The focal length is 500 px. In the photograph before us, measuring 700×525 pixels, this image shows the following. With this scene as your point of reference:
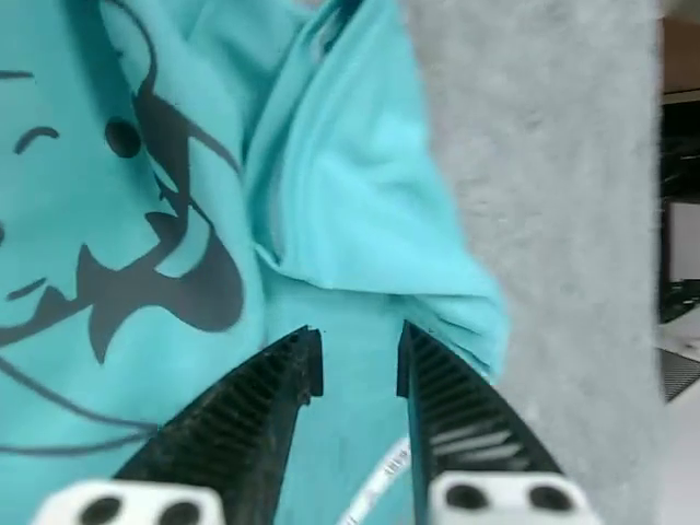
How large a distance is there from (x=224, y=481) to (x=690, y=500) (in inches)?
25.85

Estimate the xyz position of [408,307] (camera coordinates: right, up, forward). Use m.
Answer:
(0.028, -0.023, 0.217)

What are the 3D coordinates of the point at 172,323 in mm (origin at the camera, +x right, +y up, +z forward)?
(-56, -23, 164)

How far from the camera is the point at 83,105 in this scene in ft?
0.47

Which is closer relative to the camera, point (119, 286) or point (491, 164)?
point (119, 286)

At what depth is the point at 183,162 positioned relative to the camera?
0.15 m

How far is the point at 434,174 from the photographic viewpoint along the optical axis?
0.683ft

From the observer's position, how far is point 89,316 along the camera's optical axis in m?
0.15

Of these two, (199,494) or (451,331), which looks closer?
(199,494)

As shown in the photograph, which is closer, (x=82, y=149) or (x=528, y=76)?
(x=82, y=149)

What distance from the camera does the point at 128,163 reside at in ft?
0.50

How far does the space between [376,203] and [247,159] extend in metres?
0.05

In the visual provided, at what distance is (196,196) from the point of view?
0.16 metres

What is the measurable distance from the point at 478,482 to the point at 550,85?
21.8 cm

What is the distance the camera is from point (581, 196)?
26.5cm

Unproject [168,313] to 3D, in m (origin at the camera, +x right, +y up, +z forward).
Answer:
(-0.057, -0.019, 0.163)

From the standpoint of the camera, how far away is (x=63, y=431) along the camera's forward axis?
0.15 meters

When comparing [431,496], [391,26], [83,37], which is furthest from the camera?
[391,26]

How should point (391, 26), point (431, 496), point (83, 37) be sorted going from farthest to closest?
point (391, 26)
point (83, 37)
point (431, 496)

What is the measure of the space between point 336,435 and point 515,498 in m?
0.14

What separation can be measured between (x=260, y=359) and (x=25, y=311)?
0.254ft

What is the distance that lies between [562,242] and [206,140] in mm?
195

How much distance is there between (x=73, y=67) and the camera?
5.56 inches
